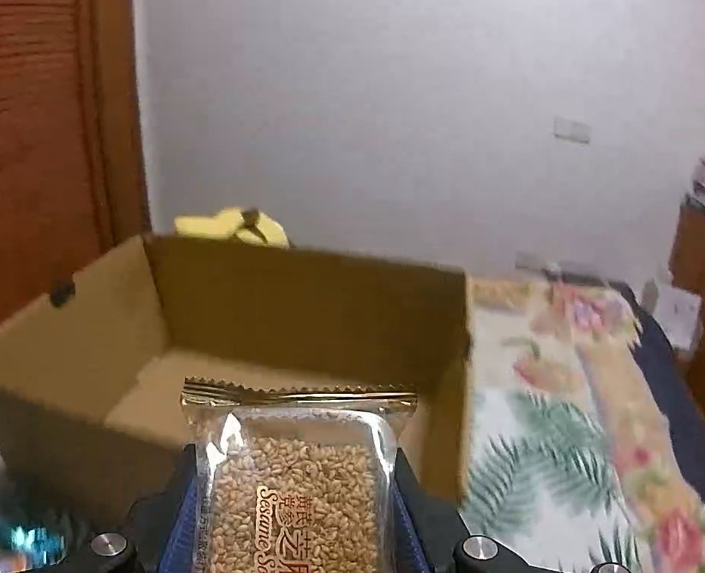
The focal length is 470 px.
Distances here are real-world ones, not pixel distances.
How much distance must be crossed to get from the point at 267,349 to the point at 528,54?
1.77 meters

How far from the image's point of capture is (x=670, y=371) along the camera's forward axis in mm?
947

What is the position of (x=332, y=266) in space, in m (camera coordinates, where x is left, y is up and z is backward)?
(0.016, 0.017, -0.390)

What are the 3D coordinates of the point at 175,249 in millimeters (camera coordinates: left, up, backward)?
(166, 37, -418)

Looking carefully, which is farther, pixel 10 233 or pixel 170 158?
pixel 170 158

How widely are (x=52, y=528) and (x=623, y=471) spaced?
32.02 inches

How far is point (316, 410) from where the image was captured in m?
0.11

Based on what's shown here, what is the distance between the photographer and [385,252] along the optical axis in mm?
2136

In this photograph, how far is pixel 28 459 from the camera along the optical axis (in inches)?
9.26

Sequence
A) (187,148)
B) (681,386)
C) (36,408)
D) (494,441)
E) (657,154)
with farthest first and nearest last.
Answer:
(187,148) > (657,154) > (681,386) > (494,441) > (36,408)

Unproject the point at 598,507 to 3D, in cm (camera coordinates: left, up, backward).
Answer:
(-19.8, -16.2, -29.5)

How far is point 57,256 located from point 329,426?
1143 millimetres

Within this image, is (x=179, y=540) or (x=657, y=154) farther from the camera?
(x=657, y=154)

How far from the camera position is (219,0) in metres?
1.75

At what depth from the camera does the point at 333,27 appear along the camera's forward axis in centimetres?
174.2

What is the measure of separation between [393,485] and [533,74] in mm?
1968

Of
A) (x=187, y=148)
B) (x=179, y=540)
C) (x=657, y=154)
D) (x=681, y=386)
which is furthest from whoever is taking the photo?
(x=187, y=148)

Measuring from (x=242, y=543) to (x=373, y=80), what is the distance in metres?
1.96

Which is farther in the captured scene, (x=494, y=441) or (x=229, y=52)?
(x=229, y=52)

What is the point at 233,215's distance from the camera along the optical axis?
1091mm

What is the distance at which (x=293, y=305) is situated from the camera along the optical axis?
1.351ft

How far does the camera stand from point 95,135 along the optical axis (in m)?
1.05

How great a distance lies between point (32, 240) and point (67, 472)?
90.9cm
